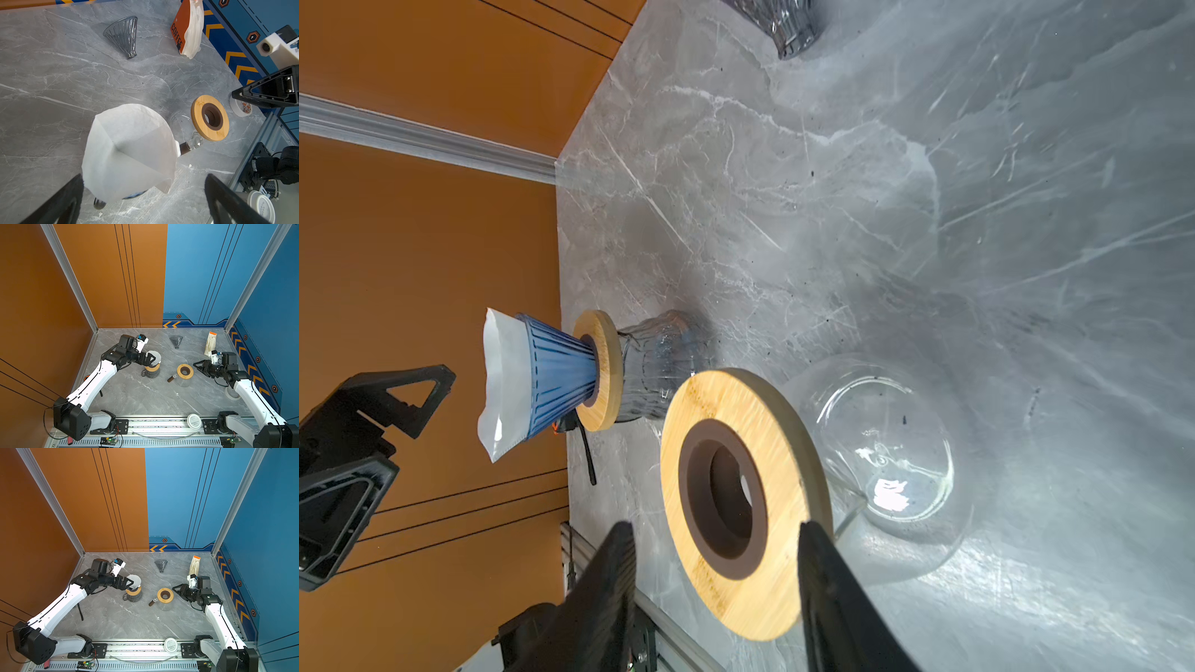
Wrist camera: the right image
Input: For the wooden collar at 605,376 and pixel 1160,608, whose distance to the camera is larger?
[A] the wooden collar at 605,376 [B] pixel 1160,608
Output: A
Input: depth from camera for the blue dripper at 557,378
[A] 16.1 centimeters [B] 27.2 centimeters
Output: B
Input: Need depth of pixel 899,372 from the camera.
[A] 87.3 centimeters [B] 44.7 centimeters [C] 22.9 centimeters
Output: C
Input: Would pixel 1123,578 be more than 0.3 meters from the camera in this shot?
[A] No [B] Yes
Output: A
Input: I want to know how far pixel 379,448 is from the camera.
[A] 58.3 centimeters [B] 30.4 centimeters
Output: B
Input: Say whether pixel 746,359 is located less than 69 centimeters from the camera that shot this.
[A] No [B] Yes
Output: B
